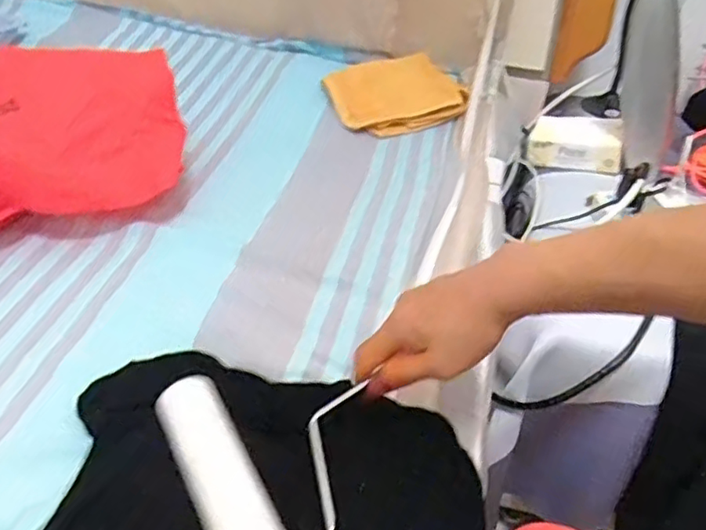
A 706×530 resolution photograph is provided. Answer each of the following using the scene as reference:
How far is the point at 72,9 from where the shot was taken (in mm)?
1102

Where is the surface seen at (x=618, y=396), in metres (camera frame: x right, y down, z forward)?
(0.305, 0.151, 0.704)

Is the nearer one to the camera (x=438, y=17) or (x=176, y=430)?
(x=176, y=430)

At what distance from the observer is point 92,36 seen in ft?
3.60

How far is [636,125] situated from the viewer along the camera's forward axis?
1.10 meters

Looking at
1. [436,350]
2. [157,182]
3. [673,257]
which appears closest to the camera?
[673,257]

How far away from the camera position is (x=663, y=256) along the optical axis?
1.136 ft

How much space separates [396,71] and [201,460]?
68.6 cm

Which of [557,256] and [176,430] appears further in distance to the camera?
[176,430]

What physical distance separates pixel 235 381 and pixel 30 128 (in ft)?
1.18

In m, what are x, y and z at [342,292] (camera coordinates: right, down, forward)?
(-0.010, 0.027, 0.604)

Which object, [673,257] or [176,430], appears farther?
[176,430]

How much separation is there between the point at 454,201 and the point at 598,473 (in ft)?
1.24

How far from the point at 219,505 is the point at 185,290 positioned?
0.785 feet

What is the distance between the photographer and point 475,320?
412 millimetres

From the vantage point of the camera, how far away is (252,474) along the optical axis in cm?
44.3

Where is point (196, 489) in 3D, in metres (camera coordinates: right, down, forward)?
(-0.109, 0.157, 0.435)

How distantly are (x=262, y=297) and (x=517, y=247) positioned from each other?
0.28 meters

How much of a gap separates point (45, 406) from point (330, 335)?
0.774ft

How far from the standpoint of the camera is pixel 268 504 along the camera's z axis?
0.43 m

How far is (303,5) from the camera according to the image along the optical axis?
44.12 inches

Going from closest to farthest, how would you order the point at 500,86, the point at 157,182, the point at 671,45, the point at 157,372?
the point at 157,372
the point at 157,182
the point at 671,45
the point at 500,86

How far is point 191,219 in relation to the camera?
72.9 centimetres
